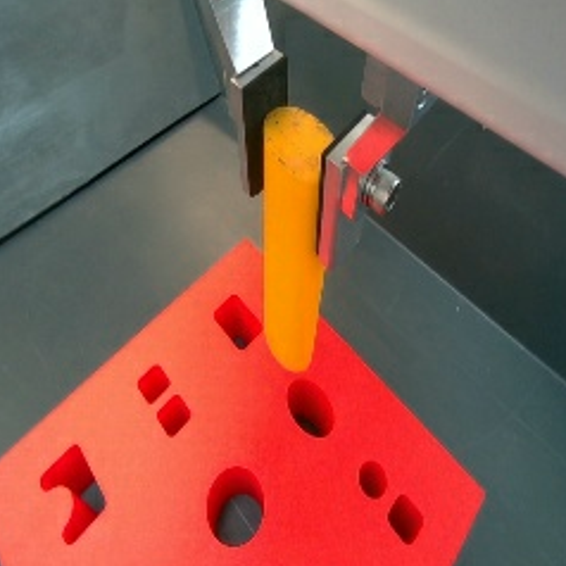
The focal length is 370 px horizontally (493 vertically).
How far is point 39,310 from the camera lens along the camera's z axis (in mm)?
345

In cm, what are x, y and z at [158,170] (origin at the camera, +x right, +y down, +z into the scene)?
(-14.9, -10.1, 44.1)

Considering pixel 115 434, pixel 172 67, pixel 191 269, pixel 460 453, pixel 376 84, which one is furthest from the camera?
pixel 172 67

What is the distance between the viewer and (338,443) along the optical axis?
0.813ft

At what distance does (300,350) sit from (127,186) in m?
0.316

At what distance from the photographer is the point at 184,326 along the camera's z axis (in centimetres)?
28.5

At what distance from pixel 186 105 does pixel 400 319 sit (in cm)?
34.0

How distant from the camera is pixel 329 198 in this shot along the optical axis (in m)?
0.124

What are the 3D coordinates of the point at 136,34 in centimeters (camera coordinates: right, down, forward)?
(-18.1, -23.1, 45.5)

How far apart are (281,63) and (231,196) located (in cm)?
29.2

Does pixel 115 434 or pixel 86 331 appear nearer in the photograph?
pixel 115 434

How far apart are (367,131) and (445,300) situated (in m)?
0.291

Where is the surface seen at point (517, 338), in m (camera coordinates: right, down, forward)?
(0.219, 0.039, 0.347)

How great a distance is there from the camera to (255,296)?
301mm

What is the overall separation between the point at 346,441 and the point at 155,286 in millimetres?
217

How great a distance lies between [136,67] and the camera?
1.490 feet

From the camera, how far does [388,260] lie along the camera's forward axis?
1.275 ft

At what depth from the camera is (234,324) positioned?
0.322 meters

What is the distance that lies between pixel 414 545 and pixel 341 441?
0.204 ft

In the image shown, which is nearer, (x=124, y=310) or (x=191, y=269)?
(x=124, y=310)

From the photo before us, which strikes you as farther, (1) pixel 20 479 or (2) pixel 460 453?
(2) pixel 460 453

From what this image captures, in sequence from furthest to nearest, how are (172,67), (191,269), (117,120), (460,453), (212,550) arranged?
(172,67) → (117,120) → (191,269) → (460,453) → (212,550)

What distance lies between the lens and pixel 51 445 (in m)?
0.240
